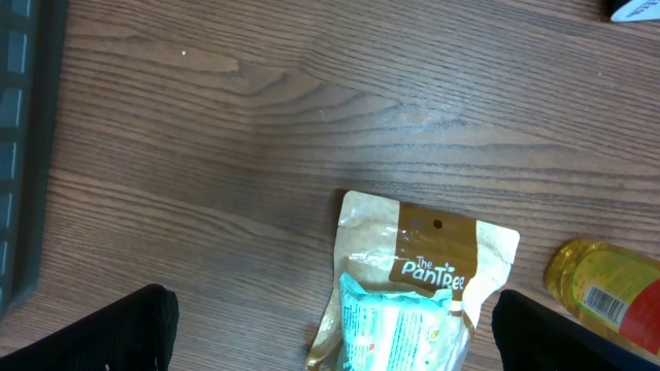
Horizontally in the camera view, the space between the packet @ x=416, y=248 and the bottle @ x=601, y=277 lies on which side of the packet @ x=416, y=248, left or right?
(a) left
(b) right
(b) right
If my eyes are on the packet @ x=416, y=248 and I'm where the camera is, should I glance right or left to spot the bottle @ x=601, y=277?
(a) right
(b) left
(a) right
